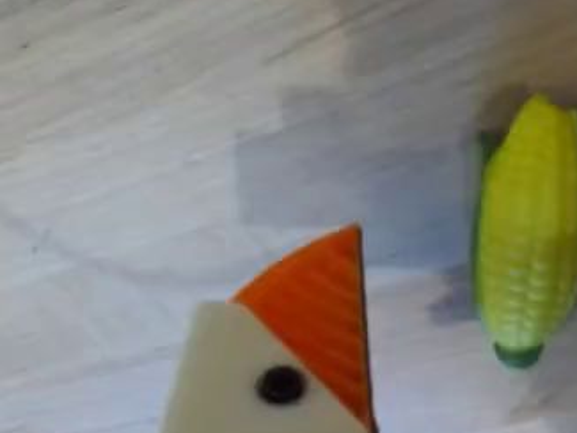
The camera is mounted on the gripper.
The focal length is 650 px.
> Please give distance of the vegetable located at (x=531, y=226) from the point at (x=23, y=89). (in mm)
About 159 millimetres, straight-line.
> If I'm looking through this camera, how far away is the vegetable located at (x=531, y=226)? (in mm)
Close to 180 millimetres.
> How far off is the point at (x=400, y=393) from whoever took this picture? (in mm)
It's 265 millimetres away.
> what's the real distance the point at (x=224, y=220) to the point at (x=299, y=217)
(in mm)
They're about 26 millimetres apart.
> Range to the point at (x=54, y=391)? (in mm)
Approximately 290 millimetres.
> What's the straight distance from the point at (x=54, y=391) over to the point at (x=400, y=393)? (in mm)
Roughly 149 millimetres.
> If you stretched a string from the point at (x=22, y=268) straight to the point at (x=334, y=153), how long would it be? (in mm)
Roughly 128 millimetres in a straight line.
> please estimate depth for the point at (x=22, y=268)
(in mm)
252 millimetres or so.
